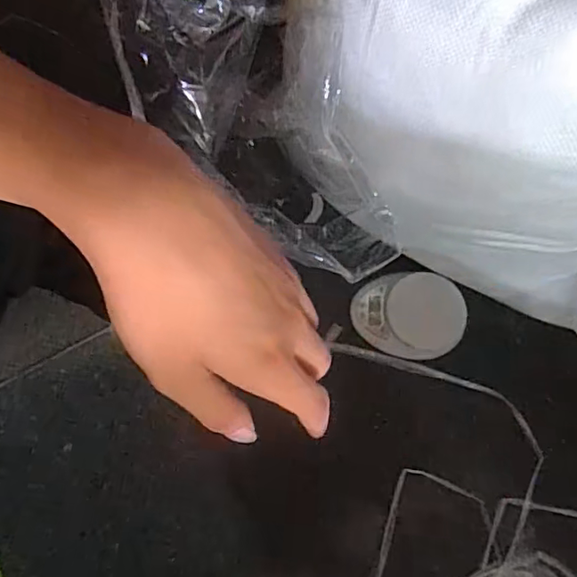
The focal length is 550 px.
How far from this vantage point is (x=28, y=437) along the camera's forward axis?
73.2 cm

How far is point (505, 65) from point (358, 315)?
0.406m

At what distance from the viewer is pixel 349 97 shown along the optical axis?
18.83 inches

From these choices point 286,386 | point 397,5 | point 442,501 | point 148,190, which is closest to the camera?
point 148,190

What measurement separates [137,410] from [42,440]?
129 millimetres

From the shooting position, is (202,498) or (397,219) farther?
(202,498)

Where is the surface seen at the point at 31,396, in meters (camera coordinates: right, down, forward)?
(-0.346, 0.146, 0.740)

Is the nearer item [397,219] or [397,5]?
[397,5]

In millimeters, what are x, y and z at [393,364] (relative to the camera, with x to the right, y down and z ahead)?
(143, 104, 759)

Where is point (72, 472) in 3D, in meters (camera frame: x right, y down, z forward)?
(-0.286, 0.243, 0.731)

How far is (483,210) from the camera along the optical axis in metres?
0.566

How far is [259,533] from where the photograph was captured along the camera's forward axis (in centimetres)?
73.4

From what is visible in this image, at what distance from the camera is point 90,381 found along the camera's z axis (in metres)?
0.748

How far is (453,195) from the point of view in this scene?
1.833 ft

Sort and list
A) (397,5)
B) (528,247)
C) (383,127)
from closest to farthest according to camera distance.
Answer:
(397,5) < (383,127) < (528,247)

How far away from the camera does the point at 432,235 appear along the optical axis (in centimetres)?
63.4

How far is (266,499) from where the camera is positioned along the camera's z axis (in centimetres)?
74.3

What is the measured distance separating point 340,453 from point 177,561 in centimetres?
25.3

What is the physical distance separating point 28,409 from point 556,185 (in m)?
0.688

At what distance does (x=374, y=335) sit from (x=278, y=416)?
173mm

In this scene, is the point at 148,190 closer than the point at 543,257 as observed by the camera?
Yes

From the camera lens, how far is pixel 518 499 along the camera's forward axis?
693mm

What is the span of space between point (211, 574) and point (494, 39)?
2.247ft
